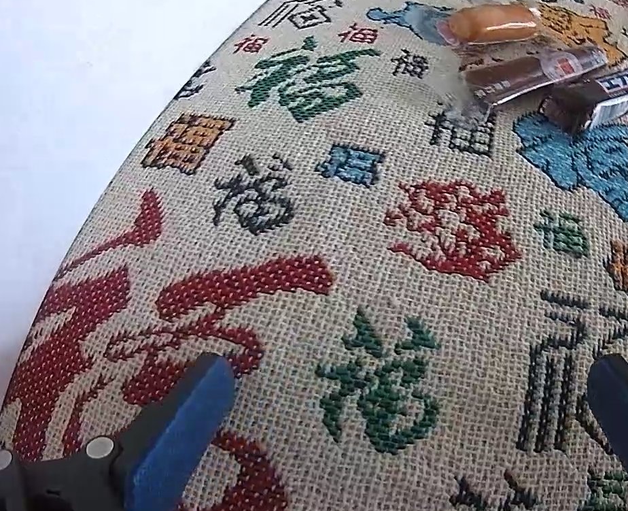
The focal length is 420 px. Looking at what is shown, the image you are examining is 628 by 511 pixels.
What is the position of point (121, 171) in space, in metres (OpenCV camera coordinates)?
(-0.086, -0.035, 0.169)

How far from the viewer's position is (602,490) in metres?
0.09

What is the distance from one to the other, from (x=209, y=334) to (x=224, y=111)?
106 mm

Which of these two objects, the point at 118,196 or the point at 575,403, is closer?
the point at 575,403

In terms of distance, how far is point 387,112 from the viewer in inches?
6.74

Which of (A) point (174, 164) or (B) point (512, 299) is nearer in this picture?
(B) point (512, 299)

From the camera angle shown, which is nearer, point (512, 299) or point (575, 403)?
point (575, 403)

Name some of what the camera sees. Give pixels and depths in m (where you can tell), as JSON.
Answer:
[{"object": "orange bun", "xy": [492, 21], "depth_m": 0.191}, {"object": "tall white panel", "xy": [62, 61]}, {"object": "dark chocolate bar", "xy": [610, 97], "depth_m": 0.148}]

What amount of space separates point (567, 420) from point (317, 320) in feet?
0.27

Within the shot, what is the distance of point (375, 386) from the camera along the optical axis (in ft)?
0.38

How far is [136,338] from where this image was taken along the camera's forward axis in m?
0.13

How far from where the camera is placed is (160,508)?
0.234ft

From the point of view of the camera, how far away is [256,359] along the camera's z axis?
0.12 m

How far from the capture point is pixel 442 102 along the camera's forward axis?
176mm

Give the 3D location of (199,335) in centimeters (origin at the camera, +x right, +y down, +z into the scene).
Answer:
(-3.7, 2.5, 12.7)

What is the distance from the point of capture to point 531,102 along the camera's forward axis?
17.5 cm

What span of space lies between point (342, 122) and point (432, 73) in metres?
0.06
